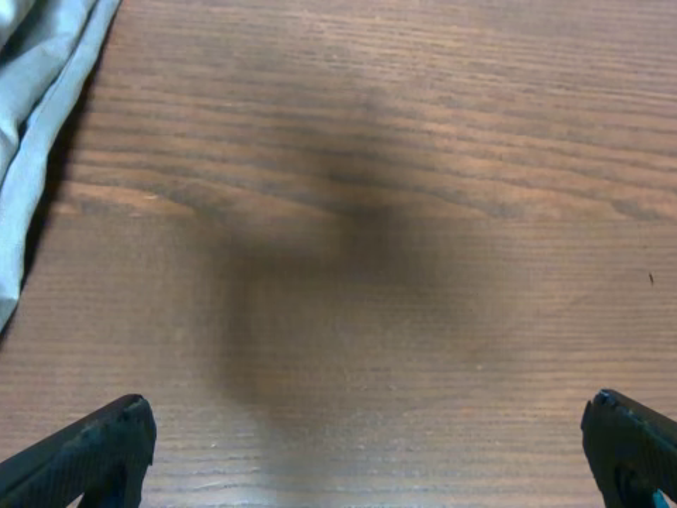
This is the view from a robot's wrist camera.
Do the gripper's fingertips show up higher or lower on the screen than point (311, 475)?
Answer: higher
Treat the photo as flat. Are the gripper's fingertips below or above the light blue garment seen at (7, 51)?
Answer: below
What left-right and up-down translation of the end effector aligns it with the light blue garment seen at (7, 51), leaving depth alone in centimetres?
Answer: left 17.8, then up 6.4
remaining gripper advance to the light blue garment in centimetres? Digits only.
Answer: 17.3
